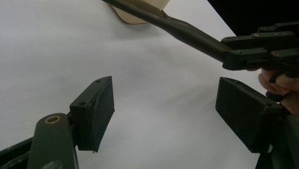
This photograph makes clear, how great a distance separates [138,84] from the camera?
8.13 inches

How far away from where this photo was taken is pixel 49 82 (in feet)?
0.493

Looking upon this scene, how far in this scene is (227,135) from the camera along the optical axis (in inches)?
9.98

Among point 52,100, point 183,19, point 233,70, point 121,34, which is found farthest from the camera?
point 183,19

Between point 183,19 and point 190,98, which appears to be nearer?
point 190,98

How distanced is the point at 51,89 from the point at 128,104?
8.2 cm

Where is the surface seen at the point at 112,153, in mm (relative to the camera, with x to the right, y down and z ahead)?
(-36, 67, 149)

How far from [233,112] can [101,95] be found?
0.075 meters

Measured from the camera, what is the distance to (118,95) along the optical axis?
183mm

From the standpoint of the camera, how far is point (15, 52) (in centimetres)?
14.8

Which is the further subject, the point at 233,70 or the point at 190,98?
the point at 190,98

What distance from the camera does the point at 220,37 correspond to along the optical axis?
0.443 m

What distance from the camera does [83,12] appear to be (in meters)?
0.219

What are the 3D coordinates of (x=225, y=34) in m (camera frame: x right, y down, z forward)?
(0.234, -0.154, 0.470)

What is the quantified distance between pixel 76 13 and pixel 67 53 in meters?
0.072

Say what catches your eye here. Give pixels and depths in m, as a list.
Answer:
- comb (175, 27): 0.148 m

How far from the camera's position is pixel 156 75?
0.762ft
